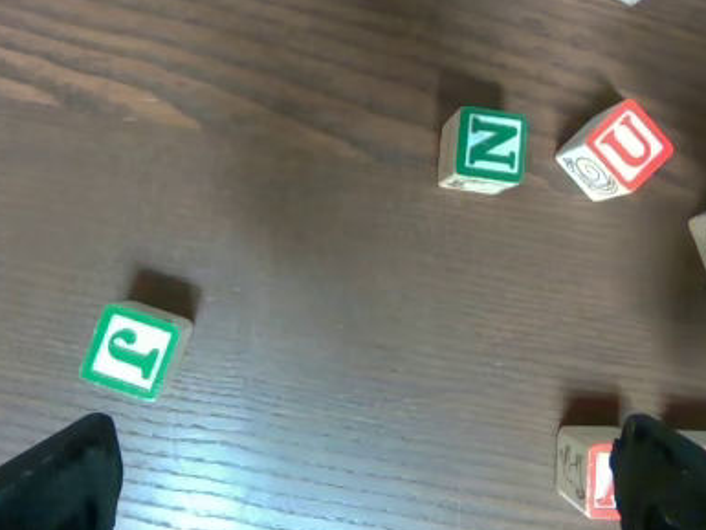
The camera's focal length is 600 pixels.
If the image were mirrored left-to-right, which side would the cube at column 486, row 134 be on relative to the block at column 140, row 338, right or left?
Answer:
left
If the cube at column 486, row 134 tows the block at column 140, row 338 behind it, which way is the pair heading in the image, left or right?
Answer:
right
